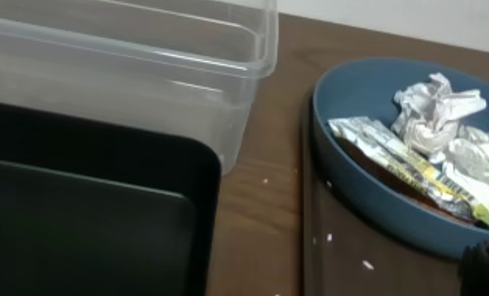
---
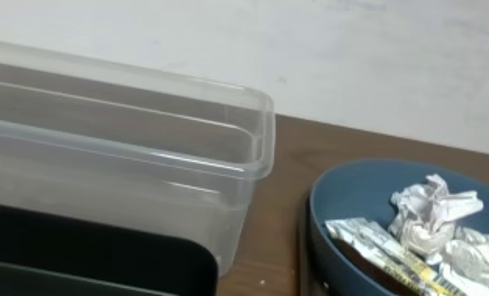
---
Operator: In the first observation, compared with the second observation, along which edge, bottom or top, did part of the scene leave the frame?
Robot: top
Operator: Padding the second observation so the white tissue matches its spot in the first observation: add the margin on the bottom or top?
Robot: bottom
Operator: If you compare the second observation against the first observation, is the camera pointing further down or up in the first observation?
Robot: down
